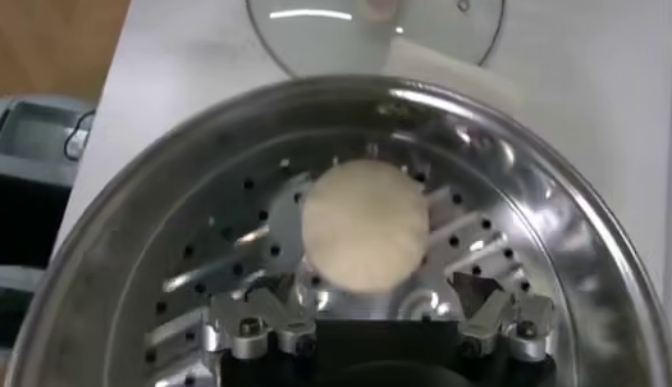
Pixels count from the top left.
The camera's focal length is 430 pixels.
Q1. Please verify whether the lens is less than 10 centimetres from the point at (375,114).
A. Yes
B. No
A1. B. No

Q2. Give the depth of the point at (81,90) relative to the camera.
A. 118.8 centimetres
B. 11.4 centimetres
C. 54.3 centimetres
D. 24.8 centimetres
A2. A. 118.8 centimetres

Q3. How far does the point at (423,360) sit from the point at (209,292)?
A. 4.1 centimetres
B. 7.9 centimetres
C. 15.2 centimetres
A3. C. 15.2 centimetres

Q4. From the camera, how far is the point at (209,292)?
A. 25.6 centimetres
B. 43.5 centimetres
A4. A. 25.6 centimetres

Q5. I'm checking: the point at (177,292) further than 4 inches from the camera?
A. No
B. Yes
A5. B. Yes

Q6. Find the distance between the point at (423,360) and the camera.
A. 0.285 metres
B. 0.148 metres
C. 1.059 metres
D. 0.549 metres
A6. B. 0.148 metres

